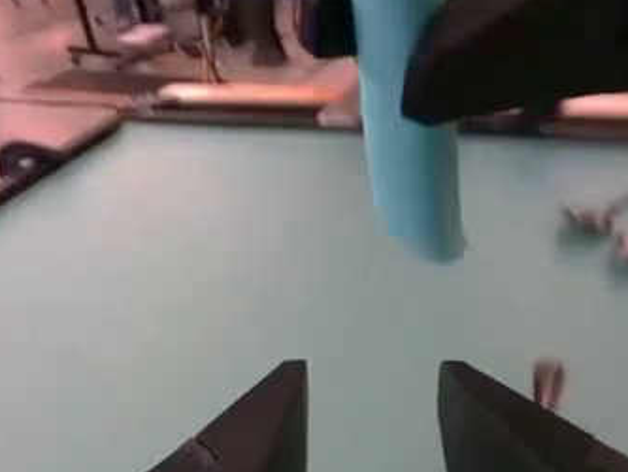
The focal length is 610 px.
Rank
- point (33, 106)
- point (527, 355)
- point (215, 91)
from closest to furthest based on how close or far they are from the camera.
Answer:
point (527, 355) < point (215, 91) < point (33, 106)

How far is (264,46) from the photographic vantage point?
4049mm

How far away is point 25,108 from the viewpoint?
383.8cm

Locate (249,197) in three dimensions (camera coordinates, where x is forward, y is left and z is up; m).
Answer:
(0.613, 0.063, 0.037)

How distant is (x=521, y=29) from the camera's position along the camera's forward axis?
8.3 cm

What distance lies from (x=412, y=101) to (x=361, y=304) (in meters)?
0.37

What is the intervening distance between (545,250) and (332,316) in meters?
0.18

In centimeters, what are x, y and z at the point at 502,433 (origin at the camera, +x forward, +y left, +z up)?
(7.5, -2.4, -2.5)

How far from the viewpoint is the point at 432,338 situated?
40.5 cm

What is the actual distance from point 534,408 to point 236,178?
1.921 feet

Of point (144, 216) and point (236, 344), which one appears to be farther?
point (144, 216)

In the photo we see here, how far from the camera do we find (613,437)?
0.32 meters

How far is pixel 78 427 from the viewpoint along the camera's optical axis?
0.37 meters

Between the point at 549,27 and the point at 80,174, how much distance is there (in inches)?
27.16

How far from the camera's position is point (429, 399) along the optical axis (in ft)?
1.18

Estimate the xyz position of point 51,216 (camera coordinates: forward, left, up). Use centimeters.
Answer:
(62.3, 26.6, 1.9)

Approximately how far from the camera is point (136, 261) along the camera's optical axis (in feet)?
1.75

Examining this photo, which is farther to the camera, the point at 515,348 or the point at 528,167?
the point at 528,167

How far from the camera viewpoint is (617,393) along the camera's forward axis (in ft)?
1.14

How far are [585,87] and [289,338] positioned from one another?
340mm

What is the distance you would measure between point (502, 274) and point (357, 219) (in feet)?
0.48

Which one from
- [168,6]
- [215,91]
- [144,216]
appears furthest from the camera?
[168,6]

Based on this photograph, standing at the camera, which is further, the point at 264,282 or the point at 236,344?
the point at 264,282
